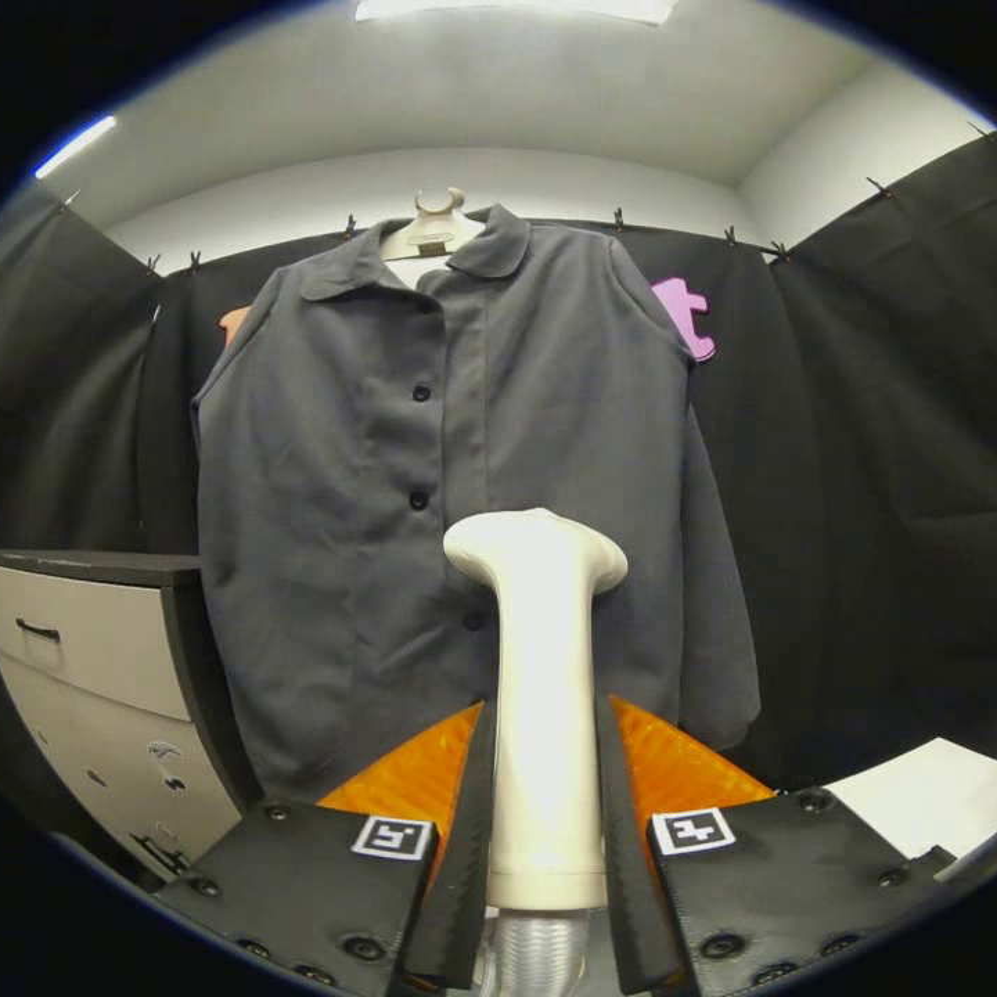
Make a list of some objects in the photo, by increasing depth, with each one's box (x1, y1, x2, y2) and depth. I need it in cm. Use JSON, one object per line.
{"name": "dark gray shirt", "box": [192, 205, 759, 799], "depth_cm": 36.0}
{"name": "white clothes hanger", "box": [381, 187, 485, 288], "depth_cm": 42.8}
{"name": "purple letter", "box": [652, 277, 716, 361], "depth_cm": 107.0}

